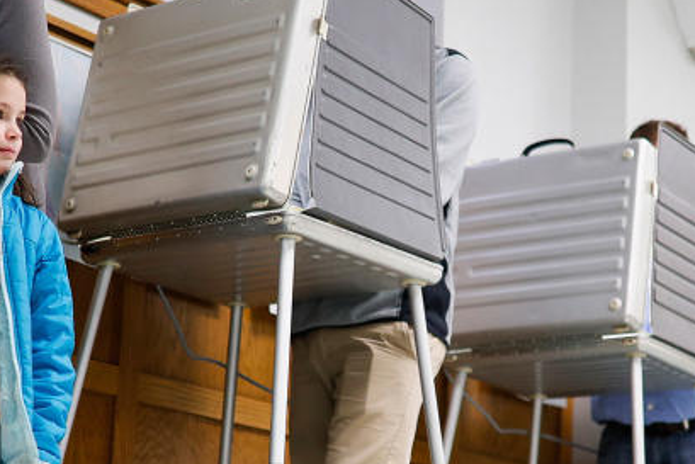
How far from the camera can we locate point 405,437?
2.54 m

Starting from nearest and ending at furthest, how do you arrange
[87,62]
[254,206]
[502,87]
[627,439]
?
[254,206], [87,62], [627,439], [502,87]

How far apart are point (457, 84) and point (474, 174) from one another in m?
0.59

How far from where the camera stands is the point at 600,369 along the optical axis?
3.17 meters

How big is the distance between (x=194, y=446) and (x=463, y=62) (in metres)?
0.88

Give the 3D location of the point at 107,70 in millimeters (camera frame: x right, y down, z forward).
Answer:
(-385, -259, 2506)

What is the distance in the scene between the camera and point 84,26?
290 cm

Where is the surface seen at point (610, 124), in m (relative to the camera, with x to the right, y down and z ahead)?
(0.75, -0.30, 4.41)

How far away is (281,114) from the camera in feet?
7.23

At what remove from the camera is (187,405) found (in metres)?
2.89

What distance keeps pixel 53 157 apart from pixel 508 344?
39.4 inches

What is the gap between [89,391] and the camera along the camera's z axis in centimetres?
270

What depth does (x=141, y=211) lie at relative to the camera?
2328mm

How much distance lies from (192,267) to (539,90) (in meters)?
2.09

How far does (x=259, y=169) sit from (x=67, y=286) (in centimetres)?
31

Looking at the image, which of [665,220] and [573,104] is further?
[573,104]

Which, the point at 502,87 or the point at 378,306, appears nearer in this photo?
the point at 378,306

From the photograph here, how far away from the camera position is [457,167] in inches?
105

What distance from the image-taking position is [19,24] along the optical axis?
7.41ft

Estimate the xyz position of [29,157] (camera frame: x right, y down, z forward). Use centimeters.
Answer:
(-46, -11, 225)

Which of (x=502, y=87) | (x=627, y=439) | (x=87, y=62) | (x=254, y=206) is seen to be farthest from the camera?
(x=502, y=87)

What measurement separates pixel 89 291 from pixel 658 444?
1.37m

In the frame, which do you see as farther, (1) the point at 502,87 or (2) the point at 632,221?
(1) the point at 502,87
